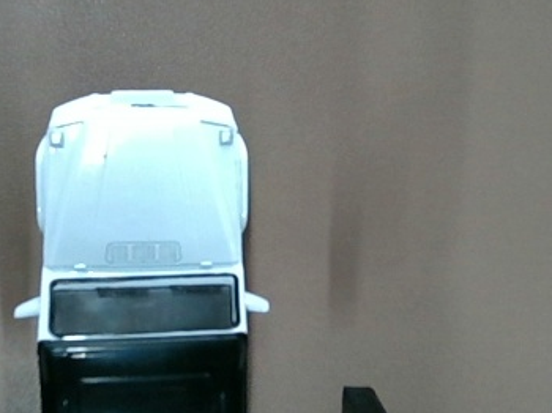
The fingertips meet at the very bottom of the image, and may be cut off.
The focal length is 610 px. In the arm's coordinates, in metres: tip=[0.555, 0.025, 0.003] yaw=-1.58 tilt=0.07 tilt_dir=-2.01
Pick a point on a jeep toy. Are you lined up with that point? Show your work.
Jeep toy: at (145, 305)
Going straight down, the gripper lands at: (165, 401)
Offset right in the picture ≈ -0.003 m
Offset up in the picture ≈ 0.037 m
Picture right, in the arm's axes = (cos(yaw), sin(yaw)) = (cos(-1.58), sin(-1.58)) = (-0.009, -1.000)
Picture up, in the arm's axes = (-sin(yaw), cos(yaw)) = (1.000, -0.009)
Move = offset right × picture right + offset up × picture up = -0.003 × (-0.009, -1.000) + 0.037 × (1.000, -0.009) = (0.037, 0.003) m
Goal = tip + move = (0.555, 0.025) + (0.037, 0.003) = (0.592, 0.028) m
Distance to move = √(0.037² + 0.003²) = 0.037 m
Lined up (within 0.02 m)? 0.037 ≥ 0.02, so no
